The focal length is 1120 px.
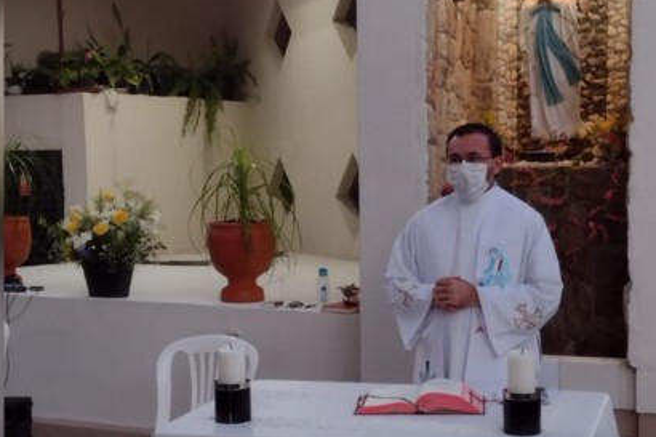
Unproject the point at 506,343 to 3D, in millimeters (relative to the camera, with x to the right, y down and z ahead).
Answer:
(621, 435, 3883)

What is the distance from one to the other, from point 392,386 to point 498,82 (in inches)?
111

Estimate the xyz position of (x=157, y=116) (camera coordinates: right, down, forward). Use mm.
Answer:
(-1274, -767, 8494)

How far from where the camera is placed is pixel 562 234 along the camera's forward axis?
5.01 m

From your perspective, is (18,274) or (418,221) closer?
(418,221)

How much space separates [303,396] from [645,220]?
1740mm

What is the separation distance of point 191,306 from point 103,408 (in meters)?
0.78

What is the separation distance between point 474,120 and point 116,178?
132 inches

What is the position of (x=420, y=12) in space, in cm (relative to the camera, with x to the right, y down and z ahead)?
(39, -88, 479)

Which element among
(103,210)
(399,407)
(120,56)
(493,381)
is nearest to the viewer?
(399,407)

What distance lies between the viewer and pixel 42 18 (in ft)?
30.7

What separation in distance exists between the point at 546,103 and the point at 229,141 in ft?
12.9

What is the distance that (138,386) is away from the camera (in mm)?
5756

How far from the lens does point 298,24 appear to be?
8.56 m

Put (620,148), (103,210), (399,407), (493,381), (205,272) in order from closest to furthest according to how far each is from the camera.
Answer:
1. (399,407)
2. (493,381)
3. (620,148)
4. (103,210)
5. (205,272)

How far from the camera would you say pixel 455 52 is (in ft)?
17.6

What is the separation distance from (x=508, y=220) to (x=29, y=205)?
15.3 feet

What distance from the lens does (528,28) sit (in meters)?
5.71

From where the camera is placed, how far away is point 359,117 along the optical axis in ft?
16.3

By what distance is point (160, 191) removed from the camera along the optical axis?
8.62 m

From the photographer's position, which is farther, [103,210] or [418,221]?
[103,210]

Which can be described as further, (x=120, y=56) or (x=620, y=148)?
(x=120, y=56)

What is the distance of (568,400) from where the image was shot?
3343mm
